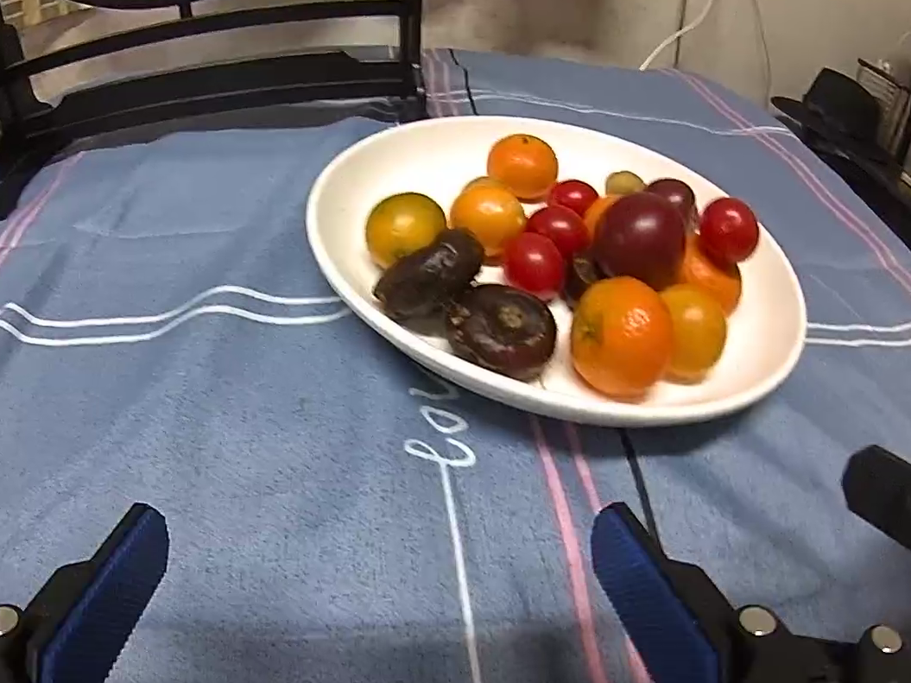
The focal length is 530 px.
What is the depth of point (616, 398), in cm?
18.9
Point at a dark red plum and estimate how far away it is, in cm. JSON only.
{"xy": [642, 241], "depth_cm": 18.2}
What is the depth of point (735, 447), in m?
0.181
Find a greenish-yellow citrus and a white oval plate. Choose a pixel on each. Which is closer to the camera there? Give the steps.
Greenish-yellow citrus: pixel (406, 228), depth ~ 22.1 cm
White oval plate: pixel (767, 366), depth ~ 17.9 cm
Compare the depths: 17.9 < 22.1
Closer to the camera: white oval plate
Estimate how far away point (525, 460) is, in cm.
18.3
